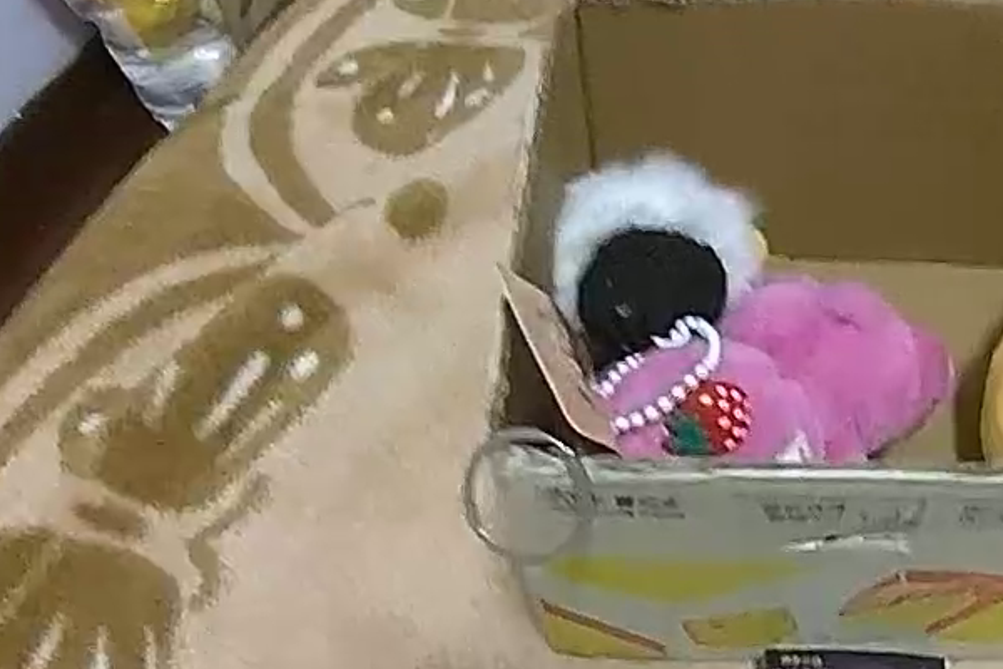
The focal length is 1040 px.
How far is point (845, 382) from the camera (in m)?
0.24
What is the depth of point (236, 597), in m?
0.29
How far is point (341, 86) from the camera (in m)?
0.47
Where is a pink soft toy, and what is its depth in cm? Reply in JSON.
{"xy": [871, 373], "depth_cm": 24.5}
